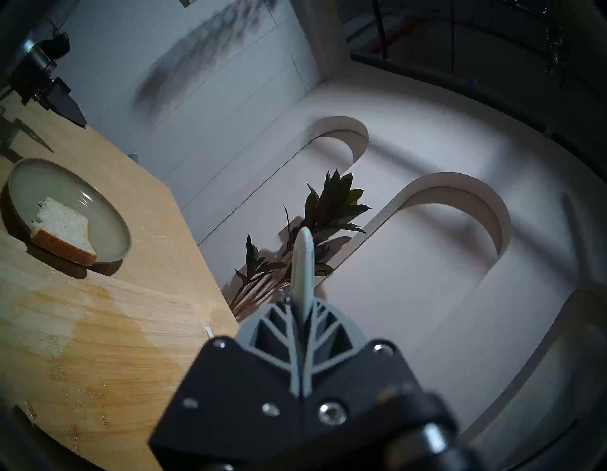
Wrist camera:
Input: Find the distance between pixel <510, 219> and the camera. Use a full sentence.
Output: Pixel <510, 219> sits 1313 mm from the camera.
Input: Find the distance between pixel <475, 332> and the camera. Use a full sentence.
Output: Pixel <475, 332> sits 1145 mm from the camera.
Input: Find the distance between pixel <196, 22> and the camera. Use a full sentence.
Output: Pixel <196, 22> sits 1568 mm from the camera.
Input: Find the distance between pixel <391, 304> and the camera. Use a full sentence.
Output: Pixel <391, 304> sits 1560 mm from the camera.
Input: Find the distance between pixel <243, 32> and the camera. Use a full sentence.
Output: Pixel <243, 32> sits 1832 mm from the camera.
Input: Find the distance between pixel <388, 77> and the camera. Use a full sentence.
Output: Pixel <388, 77> sits 2314 mm from the camera.
